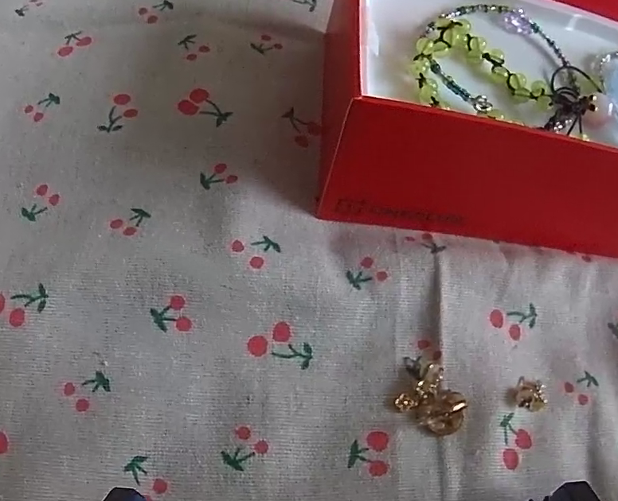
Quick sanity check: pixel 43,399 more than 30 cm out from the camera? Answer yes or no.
no

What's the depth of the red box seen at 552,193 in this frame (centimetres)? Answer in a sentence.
Along the camera's viewing axis, the red box seen at 552,193 is 17.0 cm out.

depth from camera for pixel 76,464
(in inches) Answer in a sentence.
Pixel 76,464 has a depth from the camera of 5.8 in.

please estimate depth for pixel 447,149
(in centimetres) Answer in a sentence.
The camera is separated from pixel 447,149 by 15.7 cm.

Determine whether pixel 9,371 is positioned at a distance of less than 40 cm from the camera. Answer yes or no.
yes

